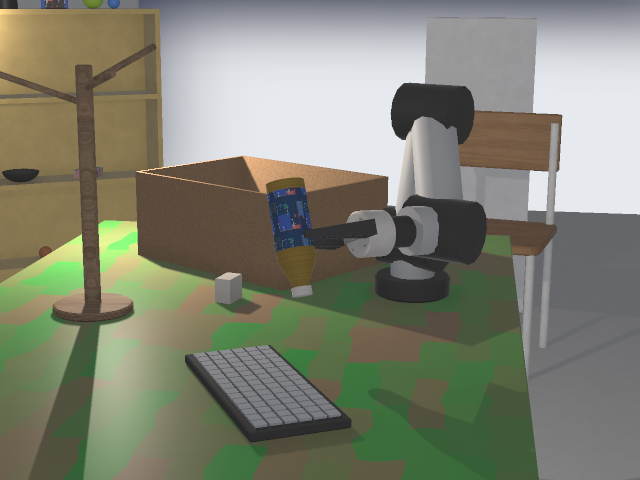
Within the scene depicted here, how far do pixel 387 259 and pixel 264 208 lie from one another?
23.7cm

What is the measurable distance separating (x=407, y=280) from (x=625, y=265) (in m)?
3.560

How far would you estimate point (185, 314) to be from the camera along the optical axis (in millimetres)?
1792

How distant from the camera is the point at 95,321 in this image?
1.748 m

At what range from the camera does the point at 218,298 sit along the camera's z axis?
6.091 feet

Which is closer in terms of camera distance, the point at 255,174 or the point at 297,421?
the point at 297,421

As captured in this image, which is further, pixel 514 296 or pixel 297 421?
pixel 514 296

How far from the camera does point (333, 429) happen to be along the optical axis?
1.320 meters

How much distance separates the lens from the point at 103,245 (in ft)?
7.454

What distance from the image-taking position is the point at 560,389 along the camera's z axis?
3.556m

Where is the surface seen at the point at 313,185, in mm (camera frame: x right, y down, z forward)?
(-13, -112, 2244)

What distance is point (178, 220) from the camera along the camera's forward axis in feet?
6.867

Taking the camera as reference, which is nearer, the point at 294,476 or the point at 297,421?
the point at 294,476

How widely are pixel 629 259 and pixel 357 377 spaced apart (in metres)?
4.074

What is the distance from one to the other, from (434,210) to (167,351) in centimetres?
47.6

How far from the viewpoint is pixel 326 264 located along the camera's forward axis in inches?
79.41

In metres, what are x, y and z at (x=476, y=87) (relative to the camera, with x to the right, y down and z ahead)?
(0.608, -0.592, 4.224)

